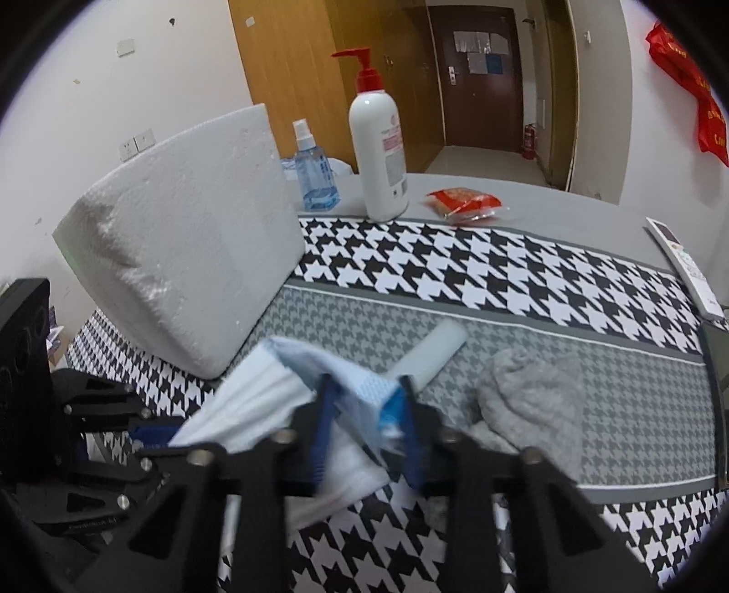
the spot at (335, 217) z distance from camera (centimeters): 34
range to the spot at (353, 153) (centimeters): 126
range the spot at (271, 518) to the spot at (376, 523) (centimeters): 9
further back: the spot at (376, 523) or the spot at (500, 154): spot at (500, 154)
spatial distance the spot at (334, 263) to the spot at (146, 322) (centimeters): 17
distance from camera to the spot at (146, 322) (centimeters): 14
